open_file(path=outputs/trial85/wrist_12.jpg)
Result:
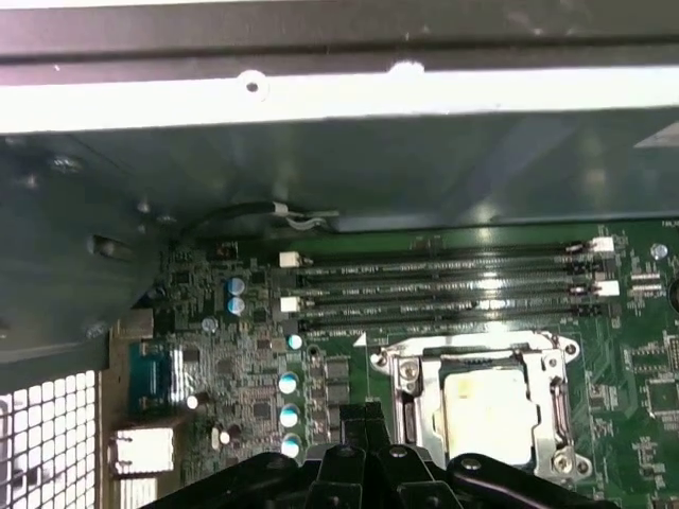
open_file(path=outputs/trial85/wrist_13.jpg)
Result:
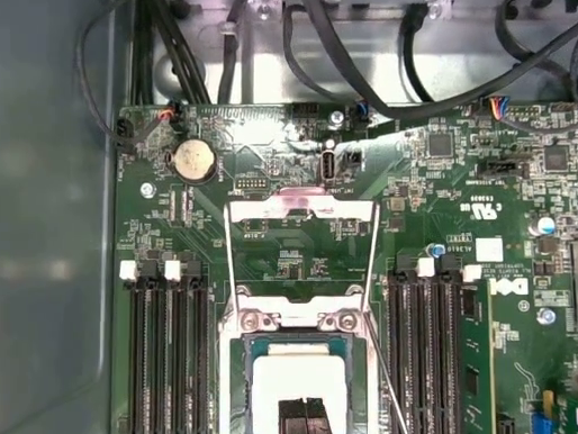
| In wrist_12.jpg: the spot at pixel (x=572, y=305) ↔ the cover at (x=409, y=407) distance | 4 in |
